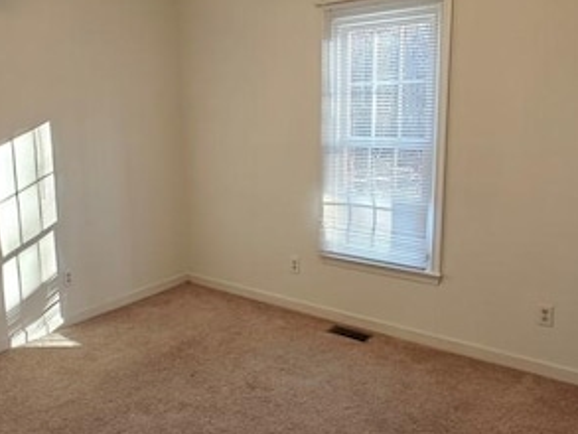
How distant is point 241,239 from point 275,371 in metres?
1.34

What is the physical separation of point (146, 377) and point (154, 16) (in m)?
2.63

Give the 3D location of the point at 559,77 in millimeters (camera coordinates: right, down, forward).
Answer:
(1320, -696, 2741)

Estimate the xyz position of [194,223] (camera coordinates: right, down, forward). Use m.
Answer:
(-0.82, 0.05, 4.44)

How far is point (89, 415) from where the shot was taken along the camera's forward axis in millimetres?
2576

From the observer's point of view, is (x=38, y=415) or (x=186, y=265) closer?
(x=38, y=415)

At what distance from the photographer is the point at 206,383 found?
2891 mm

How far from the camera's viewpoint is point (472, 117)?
3.01 m

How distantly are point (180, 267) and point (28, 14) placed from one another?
89.5 inches

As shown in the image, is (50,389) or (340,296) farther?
(340,296)

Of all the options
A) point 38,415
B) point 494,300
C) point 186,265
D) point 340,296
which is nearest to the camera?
point 38,415

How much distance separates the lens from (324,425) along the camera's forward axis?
2559 mm

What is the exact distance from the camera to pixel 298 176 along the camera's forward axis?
3.75m

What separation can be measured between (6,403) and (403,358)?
86.6 inches

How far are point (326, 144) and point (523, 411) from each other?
1876 mm

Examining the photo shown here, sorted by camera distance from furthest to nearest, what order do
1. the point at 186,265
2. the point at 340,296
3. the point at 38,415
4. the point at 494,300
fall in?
the point at 186,265 → the point at 340,296 → the point at 494,300 → the point at 38,415

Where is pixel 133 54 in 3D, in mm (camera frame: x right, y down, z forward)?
(-1171, -1212, 3805)

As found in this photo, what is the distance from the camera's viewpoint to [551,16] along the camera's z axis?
8.90ft

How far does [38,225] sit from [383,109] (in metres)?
2.33

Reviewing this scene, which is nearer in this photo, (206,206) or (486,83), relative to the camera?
(486,83)

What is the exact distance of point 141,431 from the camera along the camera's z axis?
8.09 feet

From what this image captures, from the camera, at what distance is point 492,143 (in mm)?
2982

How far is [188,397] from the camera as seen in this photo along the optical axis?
275 cm
